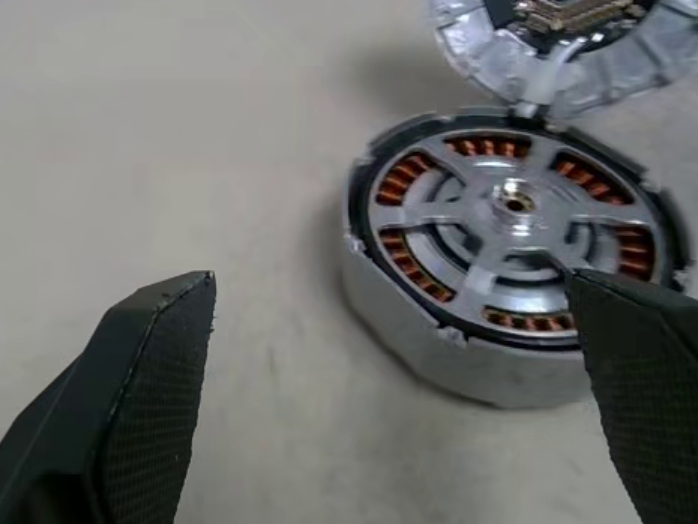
**Question:** Estimate the distance from the camera to the spot at pixel x=454, y=36. I need it in centimetres.
**Answer:** 20.0 cm

**Question:** The spoked rotor at pixel x=508, y=198: how much farther than the spot at pixel x=613, y=350? I need it in centimetres.
**Answer:** 8.7 cm

**Question:** Distance of the spot at pixel x=475, y=307 from the lens? I need it in centimetres.
**Answer:** 15.1 cm

**Question:** please estimate depth for the spot at pixel x=613, y=269
I need it in centimetres.
**Answer:** 16.5 cm

**Question:** Give me the depth of the spot at pixel x=620, y=222. I need it in centimetres.
**Answer:** 17.5 cm

